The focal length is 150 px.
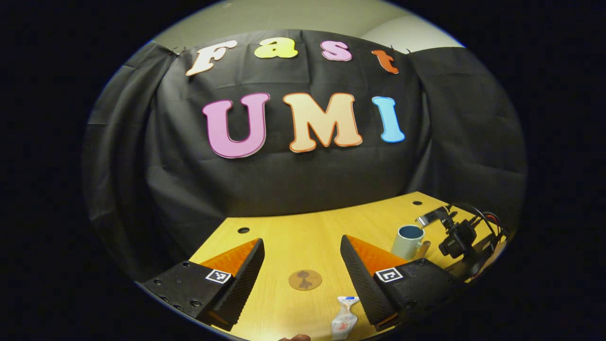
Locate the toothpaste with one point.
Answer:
[344,318]

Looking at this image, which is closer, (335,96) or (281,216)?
(335,96)

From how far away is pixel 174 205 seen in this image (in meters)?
0.544

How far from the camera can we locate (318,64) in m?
0.595

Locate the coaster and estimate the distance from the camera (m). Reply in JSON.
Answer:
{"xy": [306, 279], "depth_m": 0.285}

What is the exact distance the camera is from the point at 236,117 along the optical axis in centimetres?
57.0

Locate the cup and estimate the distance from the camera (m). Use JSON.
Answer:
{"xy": [408, 240], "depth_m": 0.247}

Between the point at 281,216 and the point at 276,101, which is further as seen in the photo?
the point at 281,216

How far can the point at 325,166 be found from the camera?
0.665m

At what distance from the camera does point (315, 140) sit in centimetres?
63.7

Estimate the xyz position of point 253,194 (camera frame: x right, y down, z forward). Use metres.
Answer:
(-0.225, 0.111, 0.660)

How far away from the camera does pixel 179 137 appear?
0.521 metres

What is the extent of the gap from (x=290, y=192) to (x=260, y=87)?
0.568 meters

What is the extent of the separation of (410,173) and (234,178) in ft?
3.079

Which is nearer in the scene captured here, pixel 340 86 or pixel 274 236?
pixel 274 236

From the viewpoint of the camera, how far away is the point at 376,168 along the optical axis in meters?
0.683

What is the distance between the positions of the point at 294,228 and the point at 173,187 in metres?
0.620

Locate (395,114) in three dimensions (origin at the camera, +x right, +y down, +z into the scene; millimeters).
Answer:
(492, -355, 643)

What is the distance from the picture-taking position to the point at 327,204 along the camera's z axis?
0.720m

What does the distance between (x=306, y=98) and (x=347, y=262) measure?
2.220 ft
